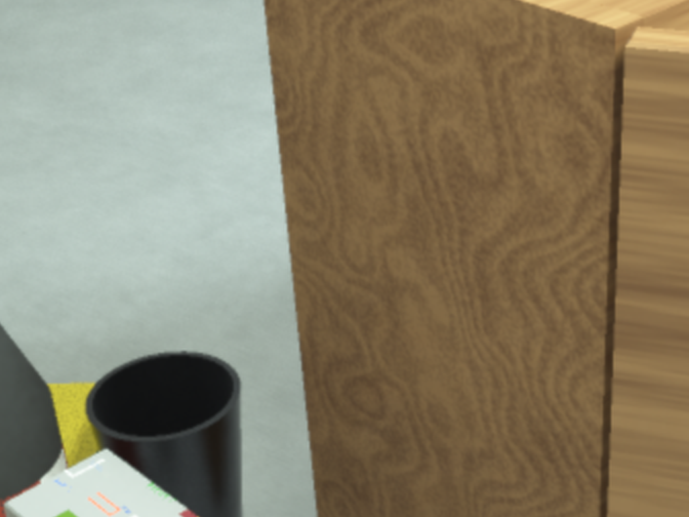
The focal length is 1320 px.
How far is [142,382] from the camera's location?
0.629m

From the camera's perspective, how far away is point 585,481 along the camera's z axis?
0.438 m

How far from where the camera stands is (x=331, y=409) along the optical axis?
54.9 centimetres

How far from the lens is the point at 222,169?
1.037 m

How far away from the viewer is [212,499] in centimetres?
60.1
